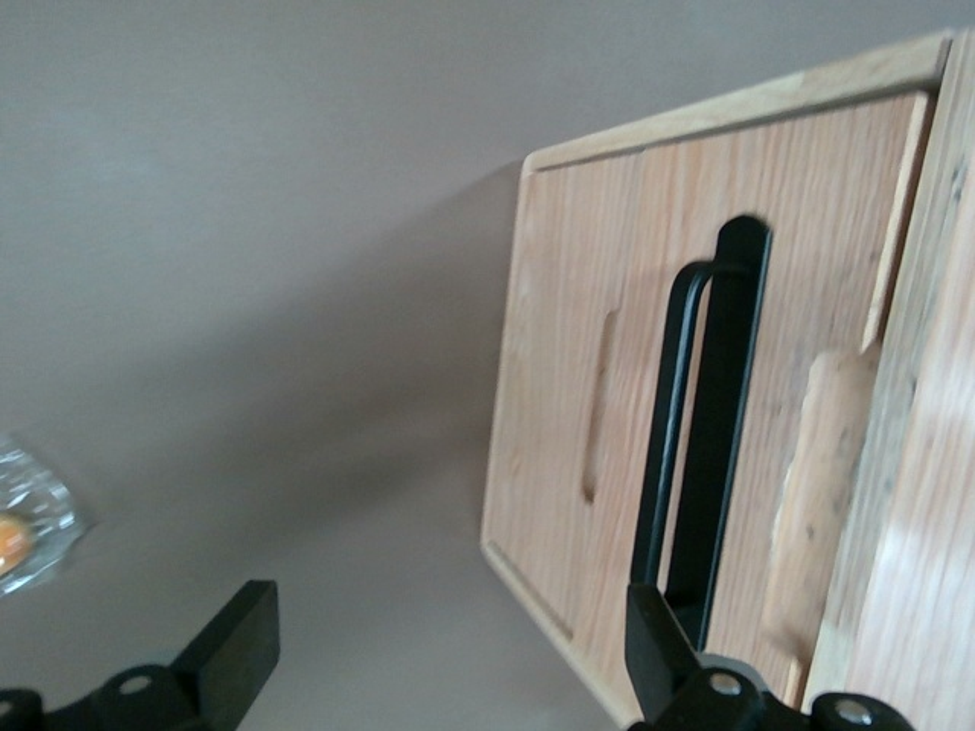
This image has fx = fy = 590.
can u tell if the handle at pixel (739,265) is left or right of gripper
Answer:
Right.
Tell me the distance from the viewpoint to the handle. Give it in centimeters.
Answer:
Roughly 25.2cm.
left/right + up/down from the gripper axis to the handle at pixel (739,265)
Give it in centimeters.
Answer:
Right 11.9cm, up 8.3cm.
